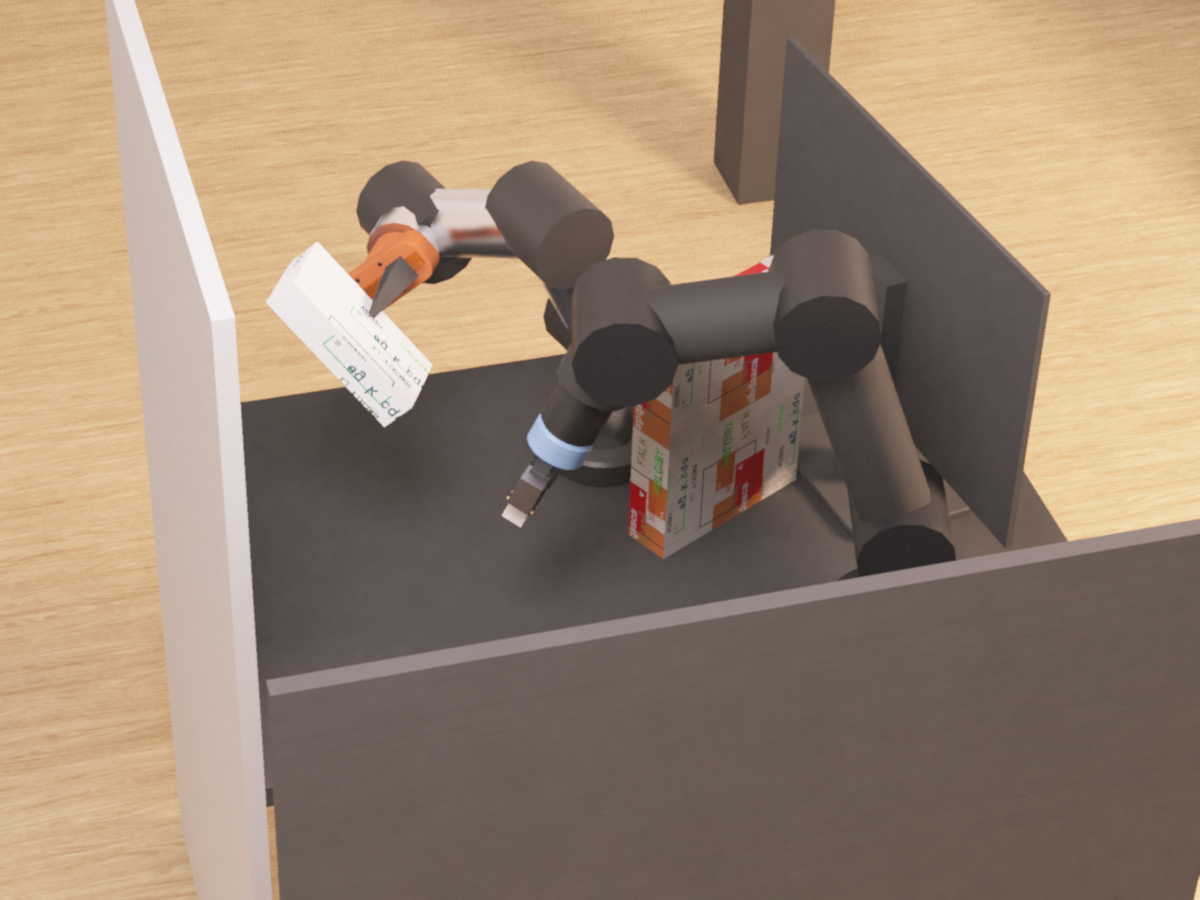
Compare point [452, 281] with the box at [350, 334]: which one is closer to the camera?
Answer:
the box at [350, 334]
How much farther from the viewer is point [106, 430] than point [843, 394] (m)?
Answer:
~1.55 m
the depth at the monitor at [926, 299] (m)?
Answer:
~2.99 m
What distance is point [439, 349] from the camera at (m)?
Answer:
~4.50 m
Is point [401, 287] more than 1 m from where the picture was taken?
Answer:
yes
